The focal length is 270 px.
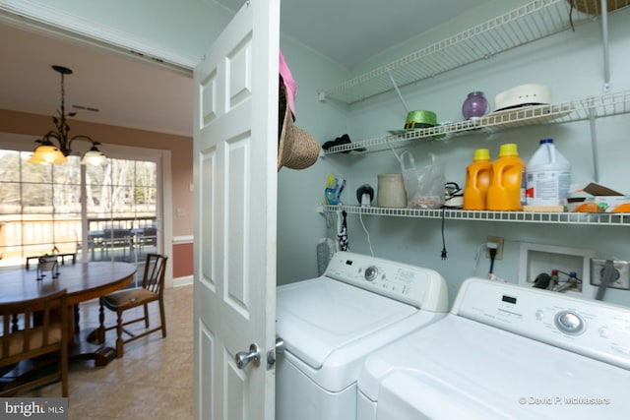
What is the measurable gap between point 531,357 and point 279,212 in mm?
1323

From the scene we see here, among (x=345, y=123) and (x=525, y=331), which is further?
(x=345, y=123)

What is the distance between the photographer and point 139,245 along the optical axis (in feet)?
13.8

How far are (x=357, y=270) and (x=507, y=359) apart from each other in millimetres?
714

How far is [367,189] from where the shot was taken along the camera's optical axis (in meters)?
1.68

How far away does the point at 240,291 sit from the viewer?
0.90 m

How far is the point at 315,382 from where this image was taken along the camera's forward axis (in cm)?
76

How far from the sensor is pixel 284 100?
3.23 feet

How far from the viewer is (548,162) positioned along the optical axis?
3.33 feet

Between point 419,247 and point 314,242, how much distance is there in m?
0.69

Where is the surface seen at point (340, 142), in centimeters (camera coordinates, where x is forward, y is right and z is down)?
(181, 17, -45)

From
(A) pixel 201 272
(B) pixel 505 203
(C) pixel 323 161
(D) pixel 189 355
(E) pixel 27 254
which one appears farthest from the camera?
(E) pixel 27 254

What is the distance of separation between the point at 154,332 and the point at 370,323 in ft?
9.22

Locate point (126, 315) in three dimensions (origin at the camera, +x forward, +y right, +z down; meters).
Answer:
(3.31, -2.31, 1.29)

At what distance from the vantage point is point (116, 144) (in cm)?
390

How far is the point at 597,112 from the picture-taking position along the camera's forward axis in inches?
41.1

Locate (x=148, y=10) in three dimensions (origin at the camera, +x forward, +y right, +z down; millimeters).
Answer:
(1195, -736, -882)

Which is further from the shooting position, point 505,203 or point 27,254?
point 27,254

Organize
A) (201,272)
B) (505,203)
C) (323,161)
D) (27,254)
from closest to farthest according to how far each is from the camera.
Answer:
(505,203), (201,272), (323,161), (27,254)

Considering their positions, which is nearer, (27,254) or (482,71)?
(482,71)

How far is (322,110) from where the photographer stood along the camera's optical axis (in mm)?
1893

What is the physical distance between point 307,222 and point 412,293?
89cm

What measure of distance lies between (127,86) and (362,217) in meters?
2.63
